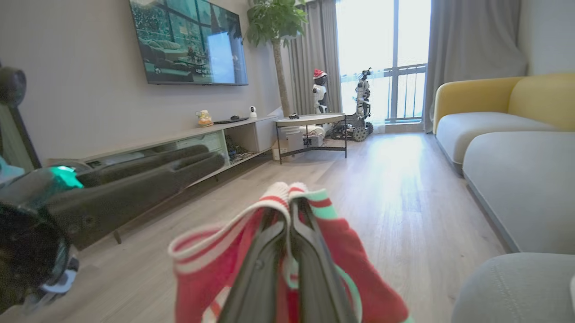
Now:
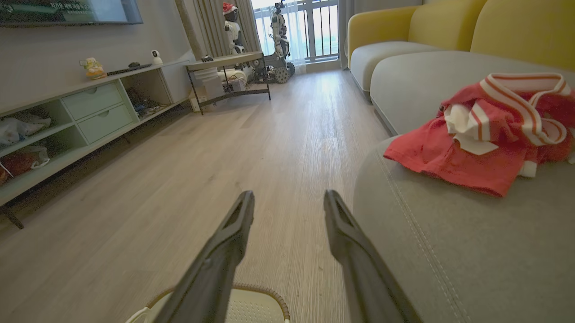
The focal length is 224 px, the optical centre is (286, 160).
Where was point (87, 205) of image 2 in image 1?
[175, 233]
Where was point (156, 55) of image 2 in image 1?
[253, 110]
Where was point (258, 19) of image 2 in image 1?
[344, 83]
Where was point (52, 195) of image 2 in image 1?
[151, 217]
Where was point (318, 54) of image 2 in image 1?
[399, 116]
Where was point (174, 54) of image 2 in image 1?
[267, 110]
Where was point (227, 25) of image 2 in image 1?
[316, 88]
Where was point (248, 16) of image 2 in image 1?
[335, 80]
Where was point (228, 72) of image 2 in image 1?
[309, 127]
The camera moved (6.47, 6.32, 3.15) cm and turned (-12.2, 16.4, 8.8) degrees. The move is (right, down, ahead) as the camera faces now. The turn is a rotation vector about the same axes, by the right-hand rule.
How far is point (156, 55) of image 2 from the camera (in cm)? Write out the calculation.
Match in image 1: (253, 110)
Lens distortion: small
Without the rotation = (253, 110) rotated by (12.2, -16.4, -8.8) degrees = (164, 61)
Disparity in x = 164 − 156 = 8 px, too small to triangulate
Depth by eye ≈ 230.0 cm
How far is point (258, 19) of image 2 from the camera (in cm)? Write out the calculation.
Match in image 1: (344, 83)
Lens distortion: small
Without the rotation = (344, 83) rotated by (12.2, -16.4, -8.8) degrees = (264, 24)
Disparity in x = 264 − 258 = 6 px, too small to triangulate
Depth by eye ≈ 329.9 cm
